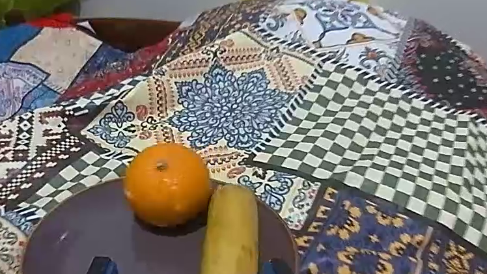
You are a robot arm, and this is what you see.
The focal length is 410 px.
I need the actual distance from the orange at (166,184) to the patchwork cloth at (394,131), not the on-screen one. Use cm. Digits only. 24.9
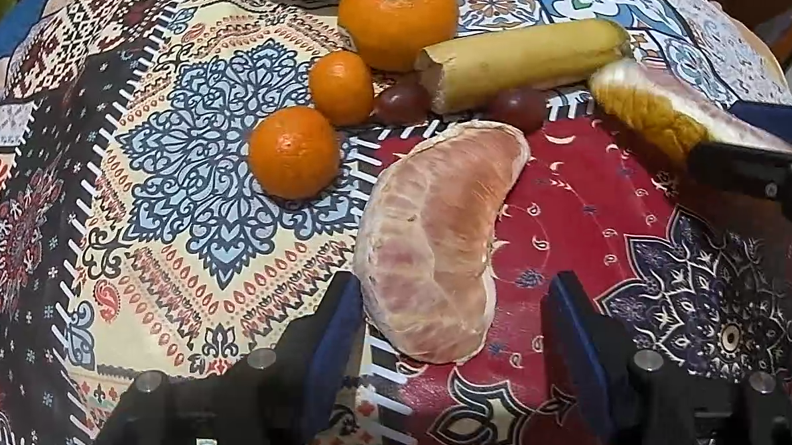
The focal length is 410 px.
I need the actual distance from the patterned tablecloth at (178,160) to the half banana at (522,60), not the on-screen one. Use cm. Digits only. 16.3
